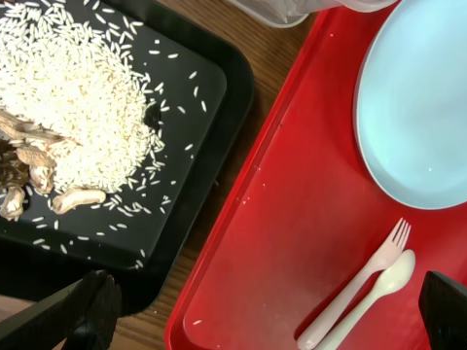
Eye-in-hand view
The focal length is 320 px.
Can you tell which is nearer the fingertips, the red serving tray at (309, 217) or the spoon at (393, 278)?
The red serving tray.
How far ahead, along the approach direction, is the pale blue plate at (458, 76) from the gripper fingers?
19.8 cm.
Must the end effector translate rightward to align with the white fork at (382, 259)?
Yes.
How far should you strafe to line up with the black tray at (9, 267)?
16.3 cm to the left.
Along the direction of approach, how far does the black tray at (9, 267) lie ahead of the tips?
7.9 cm.
How far must the jaws travel forward to reach the level of the white fork at (382, 259)?
16.1 cm.
